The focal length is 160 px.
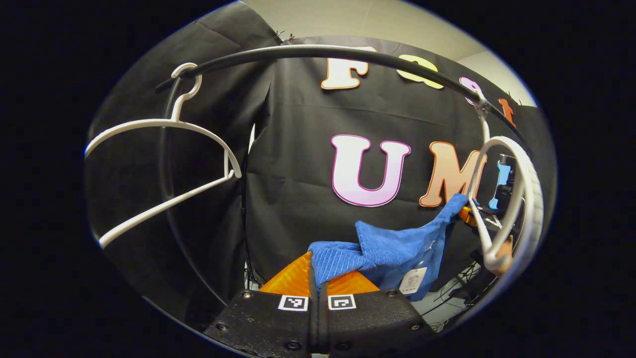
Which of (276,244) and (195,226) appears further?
(276,244)

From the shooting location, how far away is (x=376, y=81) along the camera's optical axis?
0.51 meters

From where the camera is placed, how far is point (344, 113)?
566 millimetres

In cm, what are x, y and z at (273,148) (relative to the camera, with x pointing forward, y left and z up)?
(60.2, 18.0, 15.2)

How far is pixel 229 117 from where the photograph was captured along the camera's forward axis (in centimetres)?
43.4

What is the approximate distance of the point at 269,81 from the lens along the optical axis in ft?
1.84

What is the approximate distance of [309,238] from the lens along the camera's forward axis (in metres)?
0.63

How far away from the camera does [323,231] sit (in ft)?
2.00

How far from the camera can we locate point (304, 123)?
60.2cm

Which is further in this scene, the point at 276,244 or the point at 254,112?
the point at 276,244

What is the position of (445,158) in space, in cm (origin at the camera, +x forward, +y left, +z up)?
(45.2, -47.9, 10.2)

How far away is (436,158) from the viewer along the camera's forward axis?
467 millimetres

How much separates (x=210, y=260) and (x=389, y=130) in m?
0.93

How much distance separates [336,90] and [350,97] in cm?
7.6

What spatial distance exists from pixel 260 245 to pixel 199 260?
0.32 meters

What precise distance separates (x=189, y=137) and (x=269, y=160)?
0.34 meters

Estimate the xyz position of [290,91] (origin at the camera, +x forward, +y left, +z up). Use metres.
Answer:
(0.591, 0.121, 0.458)

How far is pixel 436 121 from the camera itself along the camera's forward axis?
0.45 meters

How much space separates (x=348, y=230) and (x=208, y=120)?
659 millimetres

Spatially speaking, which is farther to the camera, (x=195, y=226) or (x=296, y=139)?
(x=296, y=139)

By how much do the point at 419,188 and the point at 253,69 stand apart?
2.730ft
